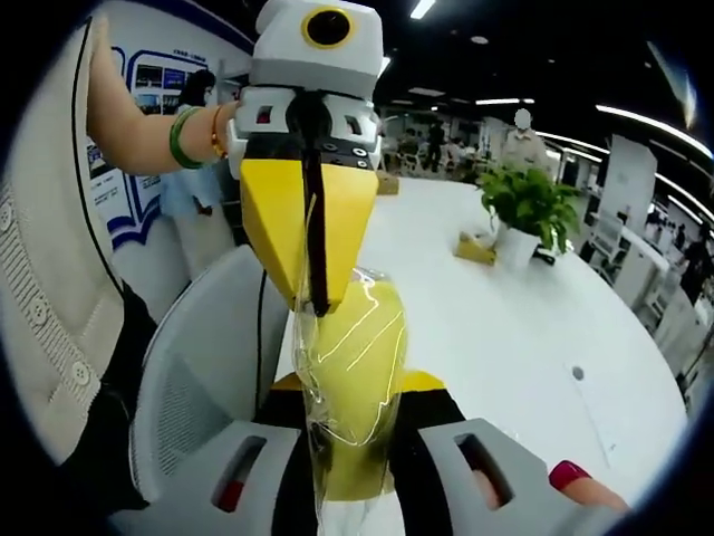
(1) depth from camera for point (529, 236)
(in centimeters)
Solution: 56.4 centimeters
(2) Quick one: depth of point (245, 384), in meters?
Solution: 0.325 meters
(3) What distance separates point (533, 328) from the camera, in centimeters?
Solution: 42.5 centimeters
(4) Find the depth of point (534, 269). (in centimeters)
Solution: 64.7 centimeters
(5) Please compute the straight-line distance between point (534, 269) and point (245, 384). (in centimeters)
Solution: 87.4 centimeters
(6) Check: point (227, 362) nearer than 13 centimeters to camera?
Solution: no
